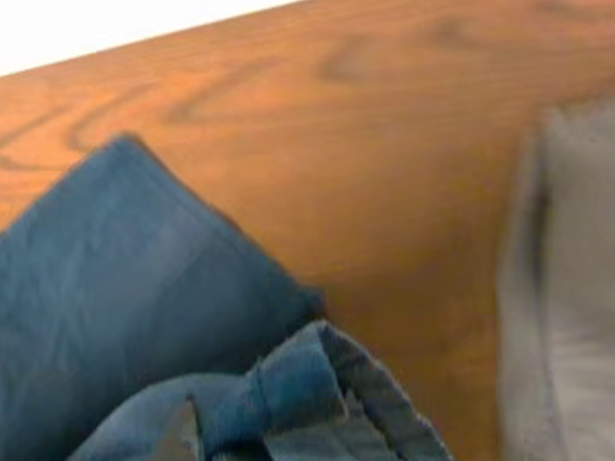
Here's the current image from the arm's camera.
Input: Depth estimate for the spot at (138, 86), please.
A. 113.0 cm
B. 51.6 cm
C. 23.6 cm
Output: B. 51.6 cm
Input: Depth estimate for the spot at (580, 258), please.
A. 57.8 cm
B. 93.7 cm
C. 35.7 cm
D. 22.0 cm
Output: C. 35.7 cm
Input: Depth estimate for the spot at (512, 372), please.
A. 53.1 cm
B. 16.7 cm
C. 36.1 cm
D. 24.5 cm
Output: C. 36.1 cm
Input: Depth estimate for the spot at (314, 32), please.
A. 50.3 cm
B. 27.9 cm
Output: A. 50.3 cm
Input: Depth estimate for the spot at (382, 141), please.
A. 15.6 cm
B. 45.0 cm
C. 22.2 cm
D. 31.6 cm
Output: B. 45.0 cm
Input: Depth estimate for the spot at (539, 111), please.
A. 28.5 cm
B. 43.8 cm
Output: B. 43.8 cm
